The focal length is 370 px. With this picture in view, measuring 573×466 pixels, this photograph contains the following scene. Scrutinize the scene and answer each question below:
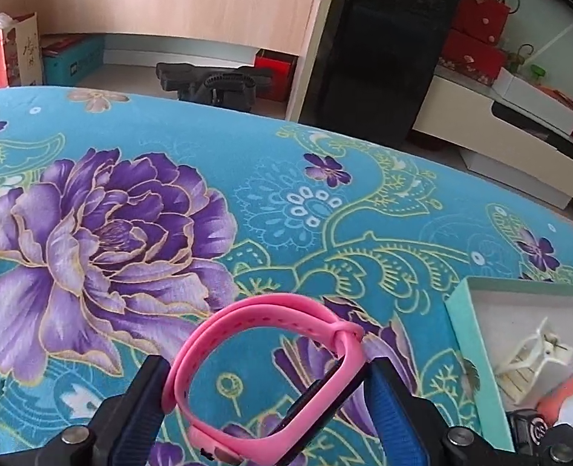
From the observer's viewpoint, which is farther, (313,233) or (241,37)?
(241,37)

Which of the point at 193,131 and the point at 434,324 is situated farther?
the point at 193,131

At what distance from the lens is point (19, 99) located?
0.333m

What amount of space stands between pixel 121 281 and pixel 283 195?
5.59 inches

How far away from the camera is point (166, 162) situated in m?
0.297

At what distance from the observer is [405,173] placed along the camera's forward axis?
35.8cm

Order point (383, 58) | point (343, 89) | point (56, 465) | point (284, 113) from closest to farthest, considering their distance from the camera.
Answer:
point (56, 465) → point (383, 58) → point (343, 89) → point (284, 113)

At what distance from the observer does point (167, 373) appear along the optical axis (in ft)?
0.348

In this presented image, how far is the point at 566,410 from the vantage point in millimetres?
159

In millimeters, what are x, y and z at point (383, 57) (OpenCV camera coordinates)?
(316, -567, 1074)

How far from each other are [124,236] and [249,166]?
124 millimetres

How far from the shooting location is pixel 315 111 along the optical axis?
1.314 metres

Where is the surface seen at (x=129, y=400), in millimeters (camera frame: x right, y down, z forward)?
(-41, 43, 84)

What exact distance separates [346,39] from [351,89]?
0.572ft

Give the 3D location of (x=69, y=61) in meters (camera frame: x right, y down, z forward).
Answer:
(-0.834, -0.700, 1.175)

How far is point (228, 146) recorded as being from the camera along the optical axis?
0.326 m

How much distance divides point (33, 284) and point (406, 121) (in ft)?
4.104

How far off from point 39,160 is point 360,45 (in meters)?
1.054

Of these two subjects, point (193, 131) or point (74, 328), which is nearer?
point (74, 328)

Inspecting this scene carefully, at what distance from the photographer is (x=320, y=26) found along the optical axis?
79.6 cm

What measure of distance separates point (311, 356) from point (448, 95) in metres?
1.230

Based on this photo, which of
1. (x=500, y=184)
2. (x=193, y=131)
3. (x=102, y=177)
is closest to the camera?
(x=102, y=177)

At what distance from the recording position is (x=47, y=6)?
3.532 ft
